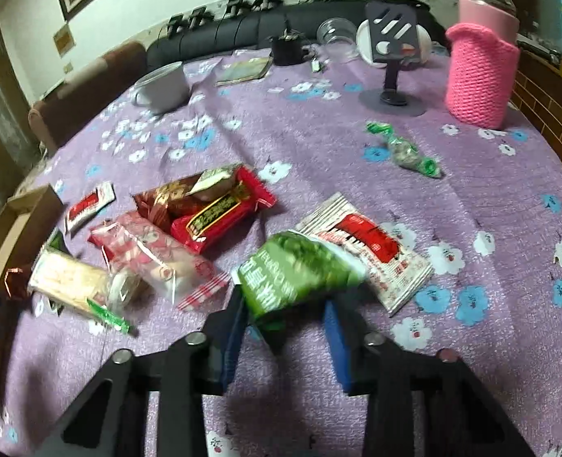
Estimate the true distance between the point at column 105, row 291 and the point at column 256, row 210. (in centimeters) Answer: About 11.7 cm.
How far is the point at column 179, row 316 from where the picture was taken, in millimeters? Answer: Around 132 mm.
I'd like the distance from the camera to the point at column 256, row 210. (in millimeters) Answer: 164 mm or so.
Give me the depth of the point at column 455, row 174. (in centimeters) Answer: 16.2 cm or so.
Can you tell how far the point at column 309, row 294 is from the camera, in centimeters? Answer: 9.2 cm.
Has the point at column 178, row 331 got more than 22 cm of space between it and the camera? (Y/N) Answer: N
